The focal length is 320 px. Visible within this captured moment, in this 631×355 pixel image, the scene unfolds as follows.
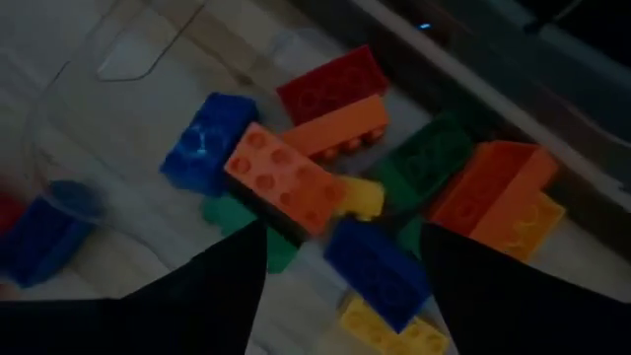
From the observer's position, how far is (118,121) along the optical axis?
23.9 cm

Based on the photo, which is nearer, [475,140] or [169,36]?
[475,140]

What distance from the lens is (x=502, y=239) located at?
0.566ft

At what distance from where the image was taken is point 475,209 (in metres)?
0.18

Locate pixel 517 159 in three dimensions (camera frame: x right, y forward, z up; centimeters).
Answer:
(11.1, 17.6, 1.1)

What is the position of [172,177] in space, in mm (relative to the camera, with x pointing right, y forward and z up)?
(-87, 192, 1)

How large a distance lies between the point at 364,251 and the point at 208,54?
181mm

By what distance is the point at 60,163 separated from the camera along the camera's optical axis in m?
0.24

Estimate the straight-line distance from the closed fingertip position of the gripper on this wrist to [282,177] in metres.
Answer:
0.07

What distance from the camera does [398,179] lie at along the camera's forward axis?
0.19 metres

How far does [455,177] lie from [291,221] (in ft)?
0.34

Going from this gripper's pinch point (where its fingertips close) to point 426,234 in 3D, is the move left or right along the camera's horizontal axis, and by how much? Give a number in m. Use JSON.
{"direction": "right", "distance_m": 0.024}

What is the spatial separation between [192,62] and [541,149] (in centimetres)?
23.4

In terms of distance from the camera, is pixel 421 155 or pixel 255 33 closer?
pixel 421 155

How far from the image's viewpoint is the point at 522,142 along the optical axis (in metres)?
0.18

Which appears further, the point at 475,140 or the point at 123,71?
the point at 123,71

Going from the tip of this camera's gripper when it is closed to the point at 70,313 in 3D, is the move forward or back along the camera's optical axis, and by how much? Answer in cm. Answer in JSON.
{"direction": "back", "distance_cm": 7.4}

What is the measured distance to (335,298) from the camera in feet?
0.75

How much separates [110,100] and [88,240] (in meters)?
0.11

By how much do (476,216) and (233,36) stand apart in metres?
0.21

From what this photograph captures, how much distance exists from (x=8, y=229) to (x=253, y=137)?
0.19 metres

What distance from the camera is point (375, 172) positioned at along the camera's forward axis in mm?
195

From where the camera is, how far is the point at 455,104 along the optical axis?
0.20 m

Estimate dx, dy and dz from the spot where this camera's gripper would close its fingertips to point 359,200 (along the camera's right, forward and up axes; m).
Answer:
(0.014, 0.077, 0.006)

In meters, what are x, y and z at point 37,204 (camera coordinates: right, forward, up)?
(-0.189, 0.215, -0.017)
